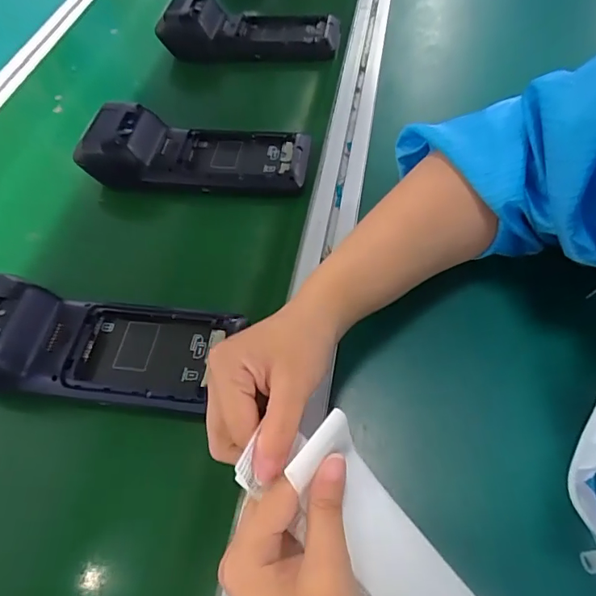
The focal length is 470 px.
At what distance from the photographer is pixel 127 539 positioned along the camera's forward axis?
73.7 cm

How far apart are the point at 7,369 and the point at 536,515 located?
363 millimetres

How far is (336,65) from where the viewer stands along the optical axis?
1.893 feet

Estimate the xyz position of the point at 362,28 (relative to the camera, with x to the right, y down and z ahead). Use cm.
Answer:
(8.1, -34.0, 58.2)

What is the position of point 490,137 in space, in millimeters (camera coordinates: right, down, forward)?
(132, -110, 322)

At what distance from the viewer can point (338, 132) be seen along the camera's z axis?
50.9cm

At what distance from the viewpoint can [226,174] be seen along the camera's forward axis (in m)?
0.441

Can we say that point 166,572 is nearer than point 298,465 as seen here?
No

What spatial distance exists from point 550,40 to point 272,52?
3.178ft

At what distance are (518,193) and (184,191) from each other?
0.973 ft

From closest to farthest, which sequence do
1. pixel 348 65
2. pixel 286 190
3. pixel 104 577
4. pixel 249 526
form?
pixel 249 526 → pixel 286 190 → pixel 348 65 → pixel 104 577

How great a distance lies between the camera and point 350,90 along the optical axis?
535 millimetres

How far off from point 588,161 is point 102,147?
0.382 meters

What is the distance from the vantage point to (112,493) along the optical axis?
75.4cm

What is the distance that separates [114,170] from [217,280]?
15.2 cm

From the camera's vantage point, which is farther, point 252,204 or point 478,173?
point 252,204

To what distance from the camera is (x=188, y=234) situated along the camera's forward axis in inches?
19.17

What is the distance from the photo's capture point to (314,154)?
0.453 meters

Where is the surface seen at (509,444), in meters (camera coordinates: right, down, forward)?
(0.139, 0.096, 0.316)

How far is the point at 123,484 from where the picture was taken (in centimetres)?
76.4

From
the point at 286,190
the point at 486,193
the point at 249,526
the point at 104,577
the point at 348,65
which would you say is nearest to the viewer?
the point at 249,526

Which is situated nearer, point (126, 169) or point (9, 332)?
point (9, 332)

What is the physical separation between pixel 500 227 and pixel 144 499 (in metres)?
0.698
